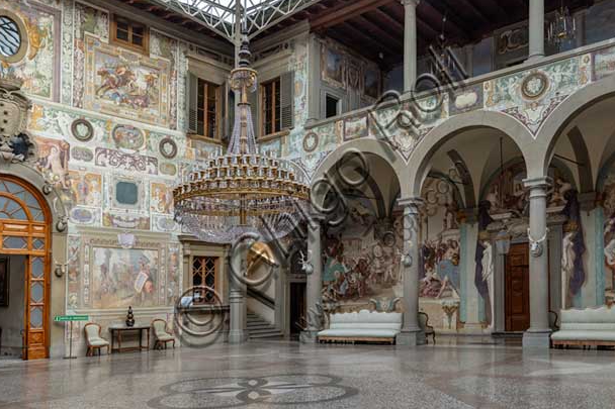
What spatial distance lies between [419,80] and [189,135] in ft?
20.7

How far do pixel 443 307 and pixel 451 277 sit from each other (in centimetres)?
84

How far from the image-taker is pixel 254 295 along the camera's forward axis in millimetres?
20704

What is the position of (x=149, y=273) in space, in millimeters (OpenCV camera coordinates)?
(-3904, 1693, 16936)

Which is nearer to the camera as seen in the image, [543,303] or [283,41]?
[543,303]

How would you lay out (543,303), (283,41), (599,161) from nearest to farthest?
1. (543,303)
2. (599,161)
3. (283,41)

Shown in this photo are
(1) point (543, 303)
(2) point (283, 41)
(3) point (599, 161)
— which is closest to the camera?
(1) point (543, 303)

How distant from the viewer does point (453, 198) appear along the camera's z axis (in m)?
18.3

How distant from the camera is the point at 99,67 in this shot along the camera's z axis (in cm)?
1648

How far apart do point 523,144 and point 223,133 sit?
28.9 ft

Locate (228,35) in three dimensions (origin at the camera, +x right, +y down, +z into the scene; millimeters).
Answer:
(-2064, -4396, 17628)

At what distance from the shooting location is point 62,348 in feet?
49.7

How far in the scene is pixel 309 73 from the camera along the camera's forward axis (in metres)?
18.0

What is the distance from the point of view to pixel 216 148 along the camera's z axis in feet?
62.3

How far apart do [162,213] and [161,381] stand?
799cm

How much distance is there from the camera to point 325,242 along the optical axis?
21.0 metres

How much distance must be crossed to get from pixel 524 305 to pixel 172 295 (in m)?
8.92

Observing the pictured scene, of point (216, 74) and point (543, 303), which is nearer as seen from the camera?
point (543, 303)

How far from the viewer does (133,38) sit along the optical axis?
56.7ft

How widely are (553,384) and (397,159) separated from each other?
8145 mm

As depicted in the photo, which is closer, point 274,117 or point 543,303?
point 543,303

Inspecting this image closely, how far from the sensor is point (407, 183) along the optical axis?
50.4 feet

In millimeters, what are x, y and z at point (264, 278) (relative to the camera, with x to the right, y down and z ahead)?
(-1290, 2216, 20572)
